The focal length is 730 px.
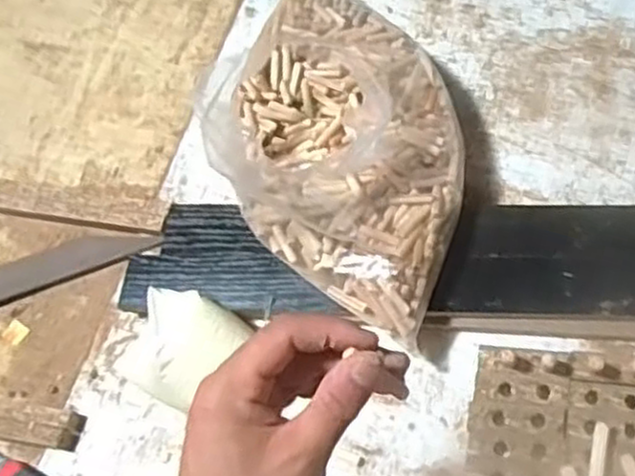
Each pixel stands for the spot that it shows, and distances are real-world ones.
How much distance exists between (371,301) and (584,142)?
284mm

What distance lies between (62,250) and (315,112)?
29.1 centimetres

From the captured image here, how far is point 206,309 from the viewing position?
67.8cm

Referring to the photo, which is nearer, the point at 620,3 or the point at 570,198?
the point at 570,198

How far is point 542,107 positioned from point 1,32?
0.656 metres

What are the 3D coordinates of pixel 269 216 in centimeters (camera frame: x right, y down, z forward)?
(-3.9, -2.0, 65.4)

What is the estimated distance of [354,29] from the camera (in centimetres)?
72.2

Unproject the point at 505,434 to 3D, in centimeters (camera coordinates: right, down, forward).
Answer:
(9.9, 10.3, 37.9)

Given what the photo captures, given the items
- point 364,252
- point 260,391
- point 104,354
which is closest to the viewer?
point 260,391

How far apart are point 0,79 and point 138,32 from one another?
0.533ft

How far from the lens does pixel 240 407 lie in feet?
1.149

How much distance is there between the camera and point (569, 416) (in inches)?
14.68

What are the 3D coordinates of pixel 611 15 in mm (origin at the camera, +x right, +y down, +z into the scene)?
(327, -248, 756)

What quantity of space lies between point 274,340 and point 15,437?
436mm

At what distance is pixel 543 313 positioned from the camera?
63.1cm

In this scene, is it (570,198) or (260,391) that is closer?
(260,391)

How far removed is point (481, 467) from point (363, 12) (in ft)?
1.635

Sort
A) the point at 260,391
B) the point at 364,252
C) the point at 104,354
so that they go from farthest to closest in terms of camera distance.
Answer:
the point at 104,354
the point at 364,252
the point at 260,391

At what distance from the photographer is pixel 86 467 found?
2.280 ft

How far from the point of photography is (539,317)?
632 mm

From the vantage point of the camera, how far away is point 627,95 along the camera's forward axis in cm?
71.6

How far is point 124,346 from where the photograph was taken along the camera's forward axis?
0.729 meters

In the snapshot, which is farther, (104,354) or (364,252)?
(104,354)
